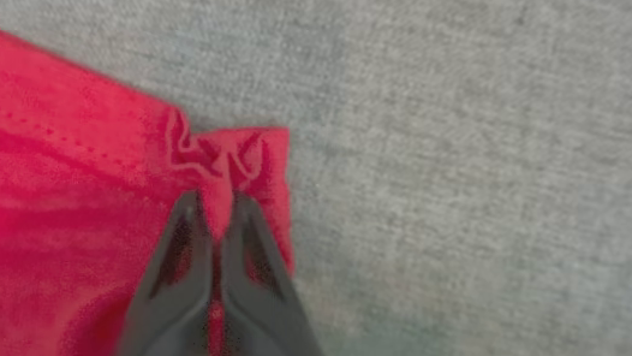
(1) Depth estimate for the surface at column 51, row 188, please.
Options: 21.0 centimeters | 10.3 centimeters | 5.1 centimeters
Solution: 10.3 centimeters
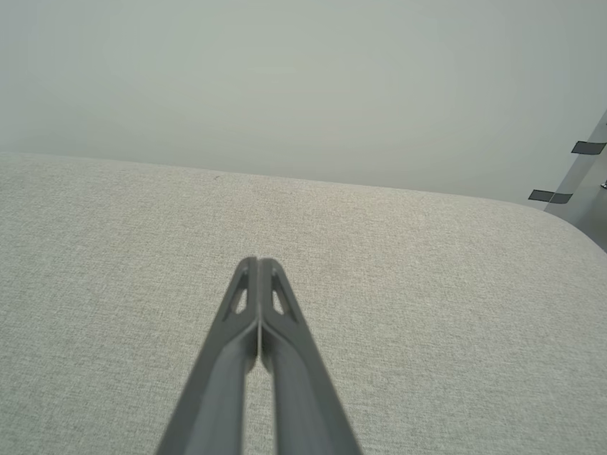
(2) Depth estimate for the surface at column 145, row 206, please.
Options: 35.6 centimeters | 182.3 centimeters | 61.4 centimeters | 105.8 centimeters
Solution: 35.6 centimeters
